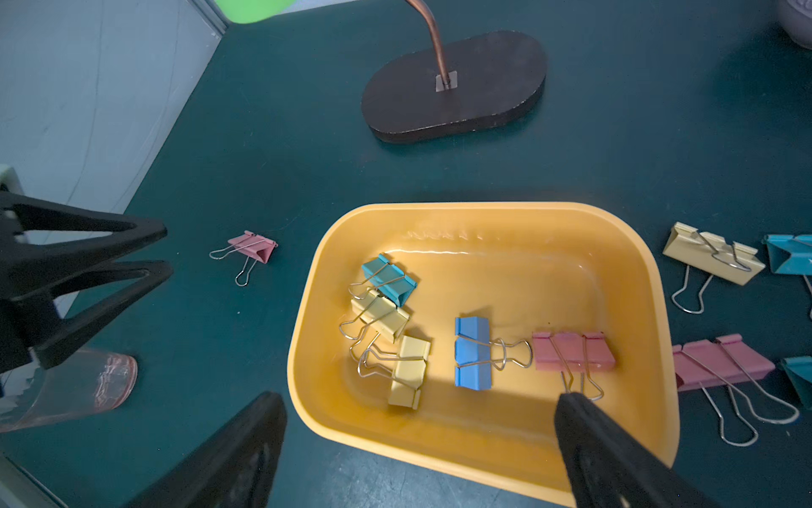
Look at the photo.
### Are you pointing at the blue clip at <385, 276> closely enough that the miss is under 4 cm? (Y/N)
N

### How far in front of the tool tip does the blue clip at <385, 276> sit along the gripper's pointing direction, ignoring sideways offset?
Along the gripper's pointing direction, the blue clip at <385, 276> lies ahead of the fingertips by 17.7 cm.

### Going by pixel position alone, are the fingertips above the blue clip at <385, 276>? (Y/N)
N.

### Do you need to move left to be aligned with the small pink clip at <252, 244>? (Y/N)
Y

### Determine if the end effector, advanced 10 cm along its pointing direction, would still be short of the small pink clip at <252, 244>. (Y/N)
Y

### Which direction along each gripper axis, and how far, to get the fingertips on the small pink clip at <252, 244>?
In the gripper frame, the offset from the fingertips to the small pink clip at <252, 244> is 19.8 cm left, 6.3 cm down and 25.1 cm forward.

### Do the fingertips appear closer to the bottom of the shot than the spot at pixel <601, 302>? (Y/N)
Y.

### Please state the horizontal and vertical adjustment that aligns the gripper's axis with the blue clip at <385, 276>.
The alignment correction needed for the blue clip at <385, 276> in the end effector's frame is 2.8 cm left and 6.0 cm down.

